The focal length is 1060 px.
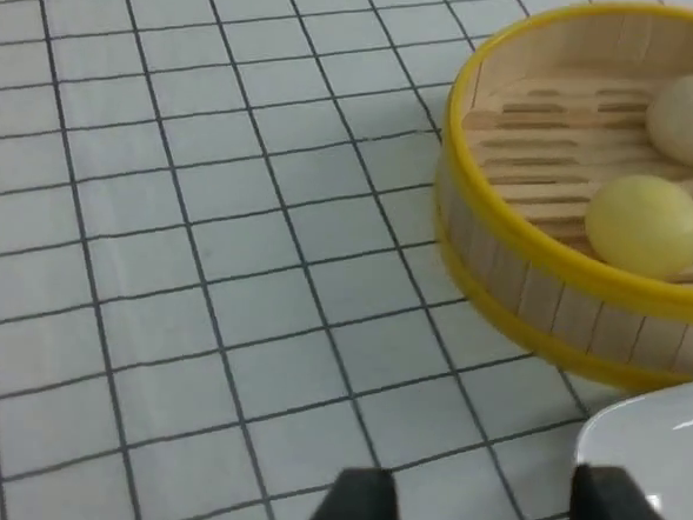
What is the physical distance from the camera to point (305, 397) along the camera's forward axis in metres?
0.47

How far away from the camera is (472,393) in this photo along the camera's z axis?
1.558ft

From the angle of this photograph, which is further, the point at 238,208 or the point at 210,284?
the point at 238,208

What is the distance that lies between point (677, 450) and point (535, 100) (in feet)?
0.72

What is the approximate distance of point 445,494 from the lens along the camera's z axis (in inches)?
17.33

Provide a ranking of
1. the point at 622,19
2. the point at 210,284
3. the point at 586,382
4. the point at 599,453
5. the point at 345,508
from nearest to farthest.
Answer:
1. the point at 345,508
2. the point at 599,453
3. the point at 586,382
4. the point at 210,284
5. the point at 622,19

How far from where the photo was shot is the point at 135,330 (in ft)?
1.62

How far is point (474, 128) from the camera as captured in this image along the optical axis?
559 millimetres

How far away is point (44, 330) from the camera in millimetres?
491

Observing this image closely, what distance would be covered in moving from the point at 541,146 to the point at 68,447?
0.28 metres

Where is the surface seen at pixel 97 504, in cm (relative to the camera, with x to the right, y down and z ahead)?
(-9.8, 9.7, 43.4)

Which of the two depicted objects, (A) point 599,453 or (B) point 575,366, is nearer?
(A) point 599,453

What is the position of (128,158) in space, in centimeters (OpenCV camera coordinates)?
(-11.3, -5.3, 57.1)

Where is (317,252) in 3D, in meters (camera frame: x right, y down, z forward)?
(-0.014, -0.004, 0.531)

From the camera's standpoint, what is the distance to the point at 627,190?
1.590 feet

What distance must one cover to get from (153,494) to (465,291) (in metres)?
0.17

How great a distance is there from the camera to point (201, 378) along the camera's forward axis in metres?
0.48

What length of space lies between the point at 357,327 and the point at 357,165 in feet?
0.37

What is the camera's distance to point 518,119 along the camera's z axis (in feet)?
1.86

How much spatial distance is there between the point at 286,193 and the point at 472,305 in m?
0.12

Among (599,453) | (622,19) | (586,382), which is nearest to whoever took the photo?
(599,453)

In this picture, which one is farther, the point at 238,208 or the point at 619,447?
the point at 238,208
